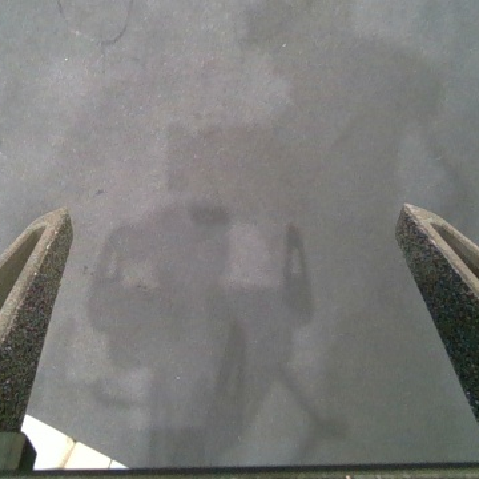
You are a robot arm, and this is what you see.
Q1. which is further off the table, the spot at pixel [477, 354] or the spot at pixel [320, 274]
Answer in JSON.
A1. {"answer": "spot at pixel [477, 354]"}

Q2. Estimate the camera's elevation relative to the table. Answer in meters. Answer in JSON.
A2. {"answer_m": 0.250}

